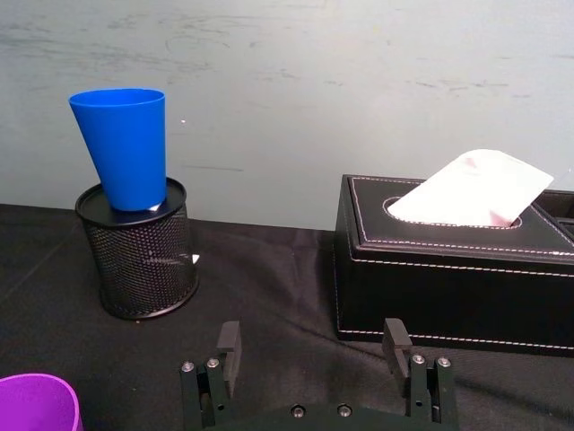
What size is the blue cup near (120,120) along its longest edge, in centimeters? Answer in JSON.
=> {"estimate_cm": 9.2}
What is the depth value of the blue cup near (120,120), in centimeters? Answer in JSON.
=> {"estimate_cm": 22.7}
